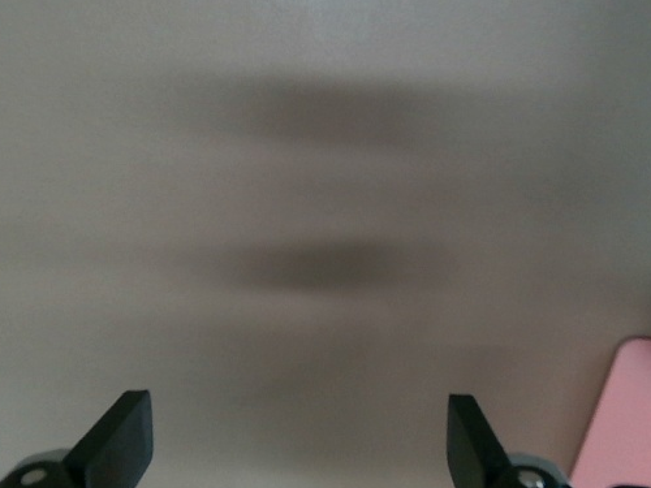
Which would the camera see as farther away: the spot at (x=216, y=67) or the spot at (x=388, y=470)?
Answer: The spot at (x=388, y=470) is further.
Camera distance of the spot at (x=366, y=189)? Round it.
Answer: Roughly 29 cm from the viewpoint.
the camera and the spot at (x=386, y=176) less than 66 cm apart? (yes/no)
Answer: yes
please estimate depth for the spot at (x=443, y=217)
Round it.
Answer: About 30 cm.
